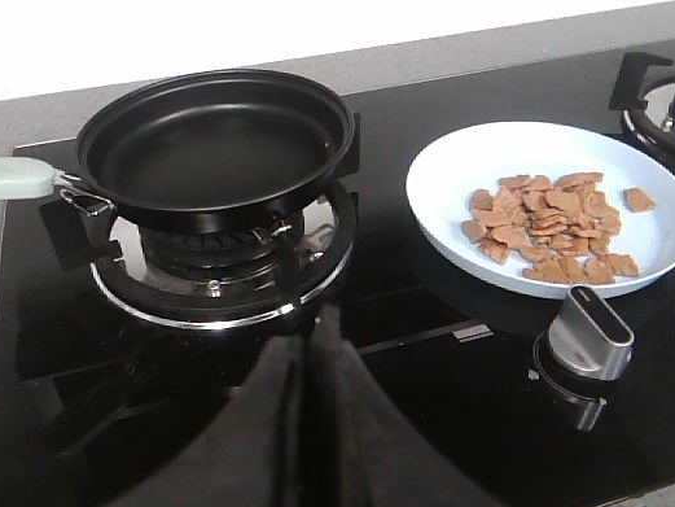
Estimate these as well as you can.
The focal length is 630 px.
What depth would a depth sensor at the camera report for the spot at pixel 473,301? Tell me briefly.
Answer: Approximately 15.5 inches.
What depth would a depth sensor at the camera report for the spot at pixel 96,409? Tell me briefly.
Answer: Approximately 13.1 inches.
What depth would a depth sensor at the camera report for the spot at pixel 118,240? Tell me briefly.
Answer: Approximately 16.0 inches.
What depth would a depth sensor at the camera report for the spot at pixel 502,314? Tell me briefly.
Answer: Approximately 15.1 inches.
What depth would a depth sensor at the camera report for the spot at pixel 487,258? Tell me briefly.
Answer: Approximately 16.2 inches.
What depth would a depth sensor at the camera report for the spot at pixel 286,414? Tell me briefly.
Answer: Approximately 3.6 inches.
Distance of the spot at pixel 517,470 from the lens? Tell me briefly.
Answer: The camera is 12.1 inches from the spot at pixel 517,470.
